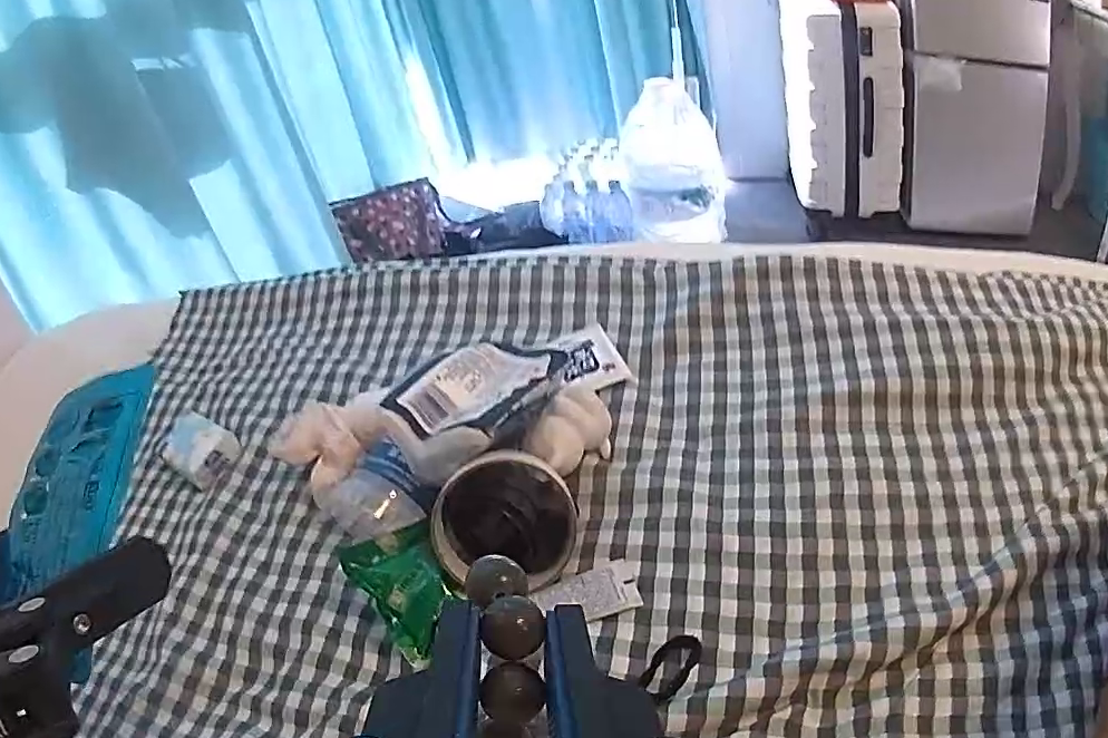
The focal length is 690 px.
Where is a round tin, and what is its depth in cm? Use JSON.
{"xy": [506, 523], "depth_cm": 39.2}
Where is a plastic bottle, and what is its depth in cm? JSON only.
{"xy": [378, 489], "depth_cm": 41.7}
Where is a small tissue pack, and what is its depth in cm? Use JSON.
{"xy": [200, 450], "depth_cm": 52.7}
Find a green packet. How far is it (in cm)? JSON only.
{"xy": [400, 590], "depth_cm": 38.2}
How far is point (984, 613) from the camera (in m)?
0.299
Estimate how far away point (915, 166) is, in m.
1.420
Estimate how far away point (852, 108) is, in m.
1.367
